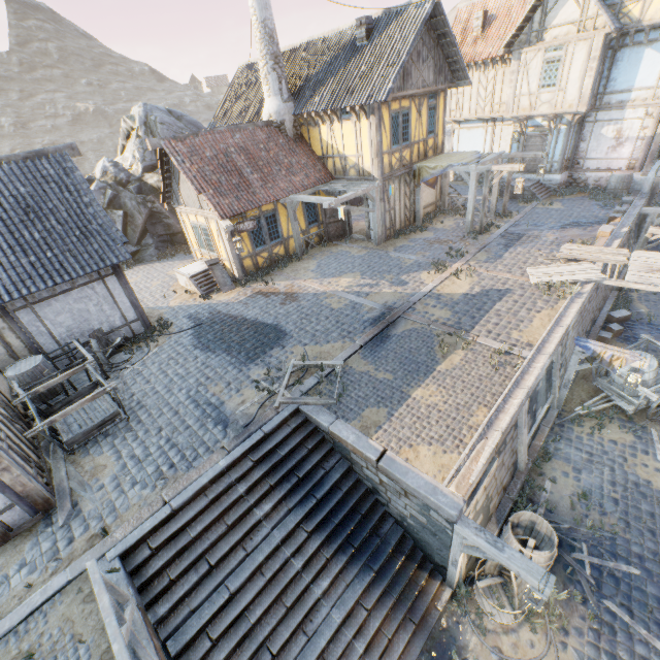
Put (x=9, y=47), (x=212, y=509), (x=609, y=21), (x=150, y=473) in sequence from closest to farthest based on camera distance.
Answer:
(x=212, y=509) → (x=150, y=473) → (x=609, y=21) → (x=9, y=47)

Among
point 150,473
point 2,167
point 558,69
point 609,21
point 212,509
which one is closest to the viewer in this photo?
point 212,509

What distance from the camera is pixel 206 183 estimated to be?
13.0 m

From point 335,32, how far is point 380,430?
1839 cm

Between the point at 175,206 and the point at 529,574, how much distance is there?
17577 mm

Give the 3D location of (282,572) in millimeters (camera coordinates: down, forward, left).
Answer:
(4830, 6562, 954)

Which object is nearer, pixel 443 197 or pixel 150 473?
pixel 150 473

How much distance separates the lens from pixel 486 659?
648 cm

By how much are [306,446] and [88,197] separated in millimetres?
10025

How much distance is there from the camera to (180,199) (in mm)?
14914

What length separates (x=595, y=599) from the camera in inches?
275

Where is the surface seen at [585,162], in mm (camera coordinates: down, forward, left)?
(-9339, 18391, -14224)

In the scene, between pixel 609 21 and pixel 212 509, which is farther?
pixel 609 21

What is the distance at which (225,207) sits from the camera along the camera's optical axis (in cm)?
1309

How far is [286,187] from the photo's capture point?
1483 cm

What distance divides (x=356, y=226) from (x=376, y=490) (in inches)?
599

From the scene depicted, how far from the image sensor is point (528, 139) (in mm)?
19000

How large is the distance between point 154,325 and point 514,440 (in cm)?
1239

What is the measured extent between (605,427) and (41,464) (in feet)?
50.5

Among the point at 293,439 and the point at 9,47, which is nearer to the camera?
the point at 293,439

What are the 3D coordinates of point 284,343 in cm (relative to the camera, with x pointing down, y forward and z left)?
(44, 1050, 146)

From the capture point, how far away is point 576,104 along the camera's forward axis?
16656mm

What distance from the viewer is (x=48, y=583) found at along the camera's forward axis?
5.59 metres
